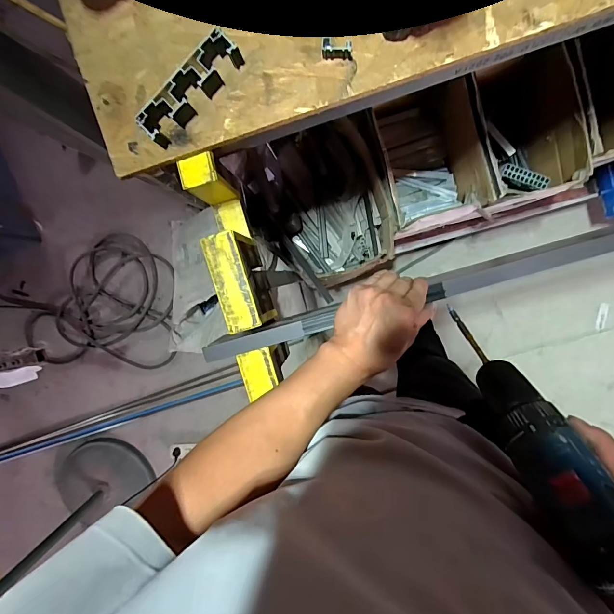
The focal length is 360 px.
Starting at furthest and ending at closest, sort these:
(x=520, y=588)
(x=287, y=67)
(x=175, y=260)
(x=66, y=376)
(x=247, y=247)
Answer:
(x=66, y=376) > (x=175, y=260) > (x=247, y=247) > (x=287, y=67) > (x=520, y=588)

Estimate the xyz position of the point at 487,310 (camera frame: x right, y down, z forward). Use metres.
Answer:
(0.659, 0.011, 1.311)

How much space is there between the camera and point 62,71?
1.815 ft

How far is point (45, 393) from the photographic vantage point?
1.493m

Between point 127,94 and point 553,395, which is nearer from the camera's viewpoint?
point 127,94

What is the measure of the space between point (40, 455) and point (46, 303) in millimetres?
635

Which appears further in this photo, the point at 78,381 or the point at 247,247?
the point at 78,381

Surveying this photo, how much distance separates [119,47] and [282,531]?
0.533 metres

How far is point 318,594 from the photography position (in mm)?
193

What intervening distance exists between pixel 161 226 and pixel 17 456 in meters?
1.247

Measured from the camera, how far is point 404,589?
0.203 m

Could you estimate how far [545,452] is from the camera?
23.9cm

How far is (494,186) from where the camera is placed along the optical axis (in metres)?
0.776

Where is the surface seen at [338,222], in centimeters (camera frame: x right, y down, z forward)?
(8.5, -23.0, 97.9)

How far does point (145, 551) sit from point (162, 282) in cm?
124.6

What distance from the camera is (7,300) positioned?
1408 millimetres

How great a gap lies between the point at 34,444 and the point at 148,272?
99.8cm

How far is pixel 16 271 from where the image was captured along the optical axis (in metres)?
1.413

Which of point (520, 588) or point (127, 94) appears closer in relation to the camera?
point (520, 588)

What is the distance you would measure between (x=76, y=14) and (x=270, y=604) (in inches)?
23.98

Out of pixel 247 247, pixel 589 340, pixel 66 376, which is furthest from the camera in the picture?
pixel 66 376

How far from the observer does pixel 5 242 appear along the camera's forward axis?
4.473 ft

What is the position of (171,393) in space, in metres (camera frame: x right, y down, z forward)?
(-0.563, 0.361, 1.486)
